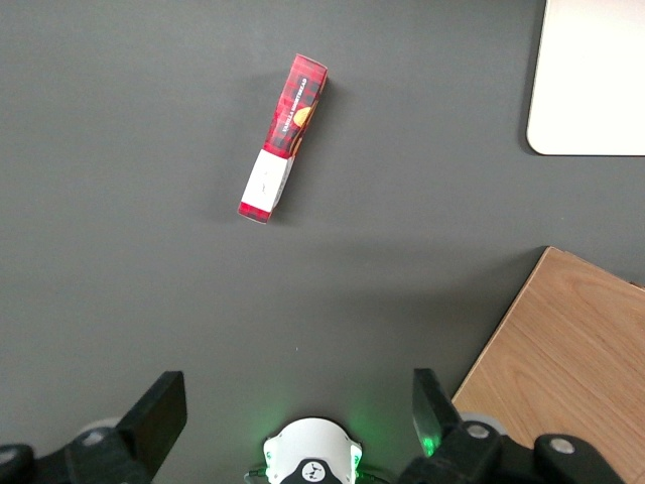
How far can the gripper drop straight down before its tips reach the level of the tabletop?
About 464 mm

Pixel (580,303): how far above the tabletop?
About 117 mm

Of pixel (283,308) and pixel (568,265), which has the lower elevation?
Pixel (283,308)

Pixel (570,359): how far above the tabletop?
About 159 mm

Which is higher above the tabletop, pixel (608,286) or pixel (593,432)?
Pixel (593,432)

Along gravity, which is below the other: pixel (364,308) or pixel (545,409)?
Pixel (364,308)

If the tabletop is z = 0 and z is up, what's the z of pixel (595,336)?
About 168 mm

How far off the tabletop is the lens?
About 605 mm

